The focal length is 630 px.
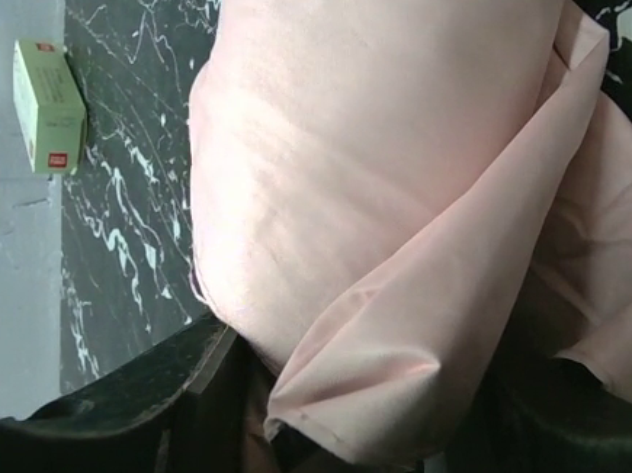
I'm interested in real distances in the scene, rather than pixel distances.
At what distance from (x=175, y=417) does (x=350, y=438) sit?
0.073ft

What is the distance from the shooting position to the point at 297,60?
0.332ft

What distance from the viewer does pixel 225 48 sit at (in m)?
0.112

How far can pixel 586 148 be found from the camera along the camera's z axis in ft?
0.339

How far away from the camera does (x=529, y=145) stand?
9.5cm

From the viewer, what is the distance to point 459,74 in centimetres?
9.5

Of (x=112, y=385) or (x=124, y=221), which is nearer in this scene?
(x=112, y=385)

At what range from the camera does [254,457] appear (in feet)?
0.344

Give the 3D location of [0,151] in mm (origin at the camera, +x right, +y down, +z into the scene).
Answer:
(-271, -74, 560)

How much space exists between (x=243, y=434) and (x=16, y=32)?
0.516m

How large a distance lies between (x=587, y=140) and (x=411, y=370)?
53 mm

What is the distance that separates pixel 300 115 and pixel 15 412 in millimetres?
685

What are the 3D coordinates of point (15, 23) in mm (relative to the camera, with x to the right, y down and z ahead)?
(-242, -173, 520)

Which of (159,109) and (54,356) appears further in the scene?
(54,356)

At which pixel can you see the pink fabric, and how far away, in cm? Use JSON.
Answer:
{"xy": [382, 140], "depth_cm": 9.7}

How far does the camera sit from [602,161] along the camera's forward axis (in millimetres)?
102

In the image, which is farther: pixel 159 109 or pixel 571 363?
pixel 159 109

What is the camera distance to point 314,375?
8.6 centimetres
